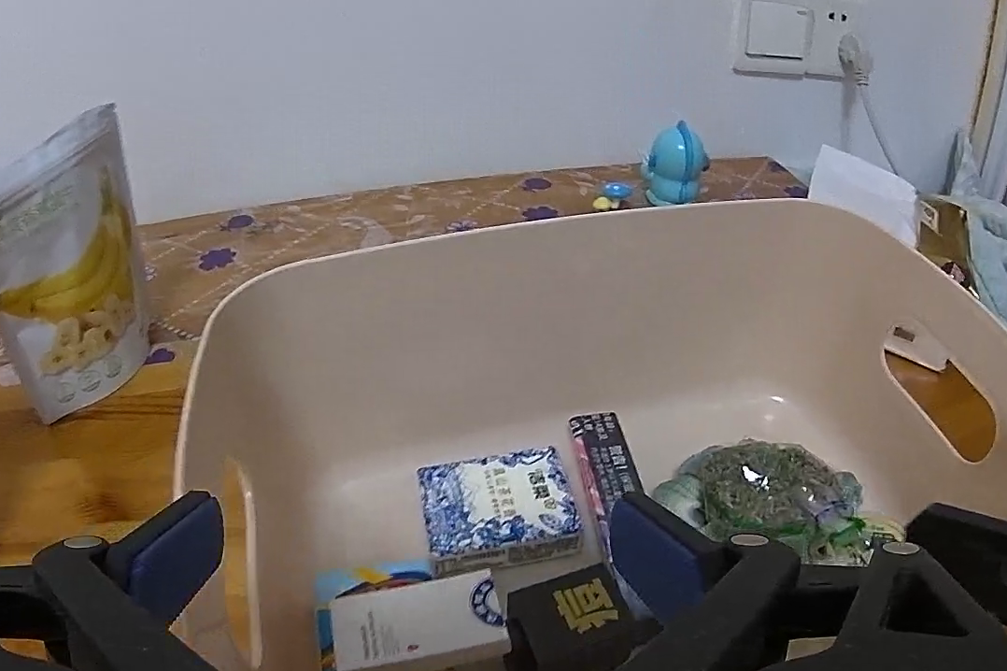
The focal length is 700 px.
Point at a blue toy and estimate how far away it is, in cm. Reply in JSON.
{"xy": [677, 162], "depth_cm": 50.2}
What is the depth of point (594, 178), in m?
0.581
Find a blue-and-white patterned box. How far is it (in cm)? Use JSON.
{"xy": [500, 514], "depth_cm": 28.0}
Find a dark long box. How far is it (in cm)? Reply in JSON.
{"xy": [606, 461], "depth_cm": 29.8}
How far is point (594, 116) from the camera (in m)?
0.580
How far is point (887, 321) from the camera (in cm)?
27.2
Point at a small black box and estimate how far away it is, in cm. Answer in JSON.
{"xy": [568, 621], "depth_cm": 22.8}
